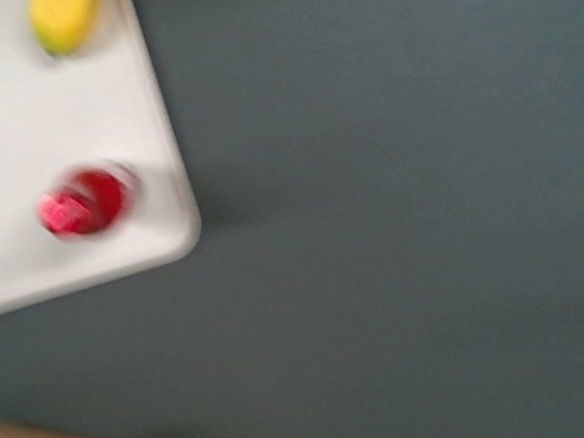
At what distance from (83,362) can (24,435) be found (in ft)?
0.26

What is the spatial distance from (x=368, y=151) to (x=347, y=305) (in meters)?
0.14

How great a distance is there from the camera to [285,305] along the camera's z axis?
23.17 inches

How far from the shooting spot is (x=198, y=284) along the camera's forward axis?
0.58 metres

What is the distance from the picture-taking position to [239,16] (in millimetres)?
552

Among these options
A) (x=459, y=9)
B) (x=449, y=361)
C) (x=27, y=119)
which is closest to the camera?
(x=27, y=119)

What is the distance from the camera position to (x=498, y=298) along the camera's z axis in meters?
0.61

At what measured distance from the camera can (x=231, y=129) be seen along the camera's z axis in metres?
0.56

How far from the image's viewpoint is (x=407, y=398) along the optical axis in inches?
24.20

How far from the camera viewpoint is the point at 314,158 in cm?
57.5

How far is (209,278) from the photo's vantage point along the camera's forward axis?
22.70 inches

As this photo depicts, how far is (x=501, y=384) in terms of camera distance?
2.052ft

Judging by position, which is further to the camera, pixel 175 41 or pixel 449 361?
pixel 449 361

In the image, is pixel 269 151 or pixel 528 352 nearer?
pixel 269 151

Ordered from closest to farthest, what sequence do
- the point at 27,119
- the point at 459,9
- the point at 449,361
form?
the point at 27,119 → the point at 459,9 → the point at 449,361

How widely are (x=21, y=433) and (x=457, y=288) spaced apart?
0.41m

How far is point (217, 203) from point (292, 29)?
16.2 cm

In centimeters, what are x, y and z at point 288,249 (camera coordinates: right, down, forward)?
(-0.4, 2.7, 58.2)

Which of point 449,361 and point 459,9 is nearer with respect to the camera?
point 459,9

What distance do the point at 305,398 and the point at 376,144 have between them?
0.790ft

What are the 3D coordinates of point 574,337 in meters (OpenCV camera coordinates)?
(0.268, 0.113, 0.629)

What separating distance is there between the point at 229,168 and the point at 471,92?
0.734 ft

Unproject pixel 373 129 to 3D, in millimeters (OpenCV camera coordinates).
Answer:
(70, -78, 579)
